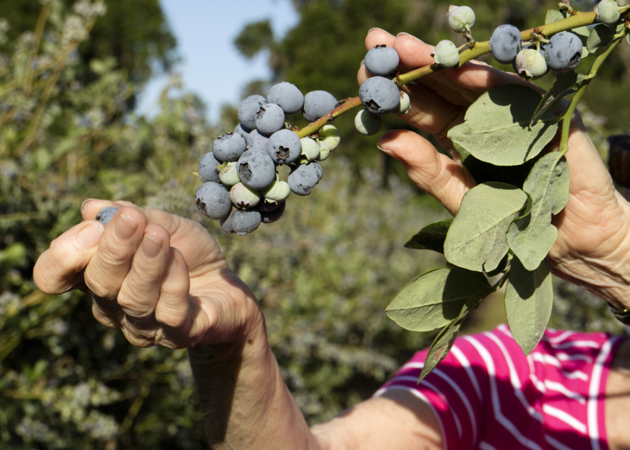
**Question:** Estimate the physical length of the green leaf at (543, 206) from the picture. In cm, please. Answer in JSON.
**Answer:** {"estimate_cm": 4.5}

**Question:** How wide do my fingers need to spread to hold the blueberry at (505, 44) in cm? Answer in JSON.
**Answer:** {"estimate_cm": 1.5}

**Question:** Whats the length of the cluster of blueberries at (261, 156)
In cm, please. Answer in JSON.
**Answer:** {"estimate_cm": 6.6}

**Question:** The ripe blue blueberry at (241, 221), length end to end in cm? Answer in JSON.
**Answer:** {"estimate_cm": 1.6}

